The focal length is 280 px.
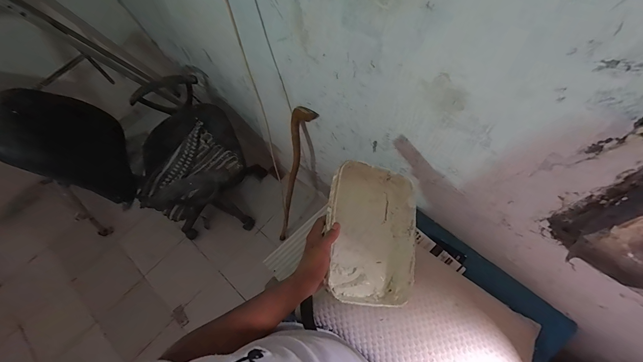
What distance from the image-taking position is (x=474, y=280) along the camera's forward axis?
31.39 inches

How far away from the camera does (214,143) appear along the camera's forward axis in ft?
4.511

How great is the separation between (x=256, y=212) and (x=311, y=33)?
1.247 m

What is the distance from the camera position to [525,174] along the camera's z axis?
490 mm

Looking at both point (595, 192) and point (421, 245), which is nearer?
point (595, 192)

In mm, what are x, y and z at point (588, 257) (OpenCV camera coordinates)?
(472, 135, 502)

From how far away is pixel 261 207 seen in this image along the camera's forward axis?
167.5cm

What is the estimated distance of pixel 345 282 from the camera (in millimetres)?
548

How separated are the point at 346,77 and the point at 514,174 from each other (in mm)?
386

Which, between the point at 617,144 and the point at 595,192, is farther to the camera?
the point at 595,192

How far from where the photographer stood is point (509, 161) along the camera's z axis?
490 millimetres

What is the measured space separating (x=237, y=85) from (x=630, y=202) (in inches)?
47.53

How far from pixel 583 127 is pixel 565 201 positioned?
0.161 m

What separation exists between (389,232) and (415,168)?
0.643ft

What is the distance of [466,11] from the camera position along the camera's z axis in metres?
0.365

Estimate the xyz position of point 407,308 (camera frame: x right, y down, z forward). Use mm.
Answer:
(187, 279, 621)

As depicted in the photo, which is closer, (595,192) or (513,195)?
(595,192)

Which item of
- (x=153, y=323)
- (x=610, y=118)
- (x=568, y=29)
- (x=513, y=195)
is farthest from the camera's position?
(x=153, y=323)

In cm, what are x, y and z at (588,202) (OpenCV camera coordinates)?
(41.8, 3.3, 44.5)

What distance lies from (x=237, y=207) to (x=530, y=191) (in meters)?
1.457

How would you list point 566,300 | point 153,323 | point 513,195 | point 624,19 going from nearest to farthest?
point 624,19
point 513,195
point 566,300
point 153,323

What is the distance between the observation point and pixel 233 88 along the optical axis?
123.5 cm

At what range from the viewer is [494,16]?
347 millimetres
